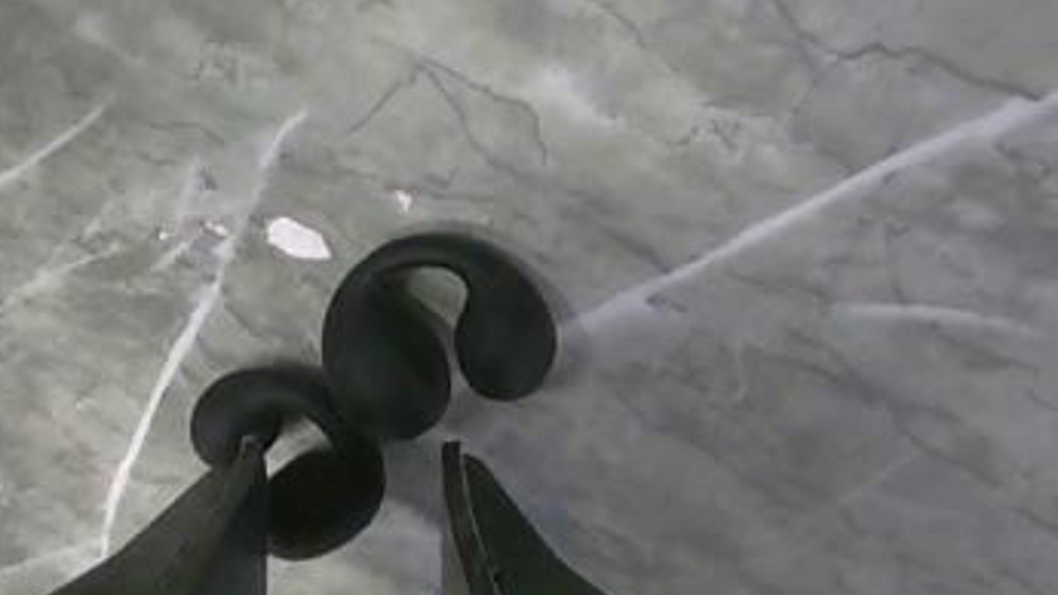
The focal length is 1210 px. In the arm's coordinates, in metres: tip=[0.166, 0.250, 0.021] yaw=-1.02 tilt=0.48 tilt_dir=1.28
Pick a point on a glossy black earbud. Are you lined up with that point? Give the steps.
Glossy black earbud: at (387, 369)
Where the gripper would land: (367, 454)
Error right in the picture ≈ 0.004 m
Error up in the picture ≈ 0.015 m
Picture right, in the arm's axes = (cos(yaw), sin(yaw)) = (cos(-1.02), sin(-1.02)) = (0.523, -0.852)
Picture up, in the arm's axes = (-sin(yaw), cos(yaw)) = (0.852, 0.523)
Move = error right × picture right + error up × picture up = 0.004 × (0.523, -0.852) + 0.015 × (0.852, 0.523) = (0.015, 0.004) m
Goal = tip + move = (0.166, 0.250) + (0.015, 0.004) = (0.181, 0.254) m
Length of the move = √(0.015² + 0.004²) = 0.016 m
Lined up (within 0.02 m)? 0.016 < 0.02, so yes
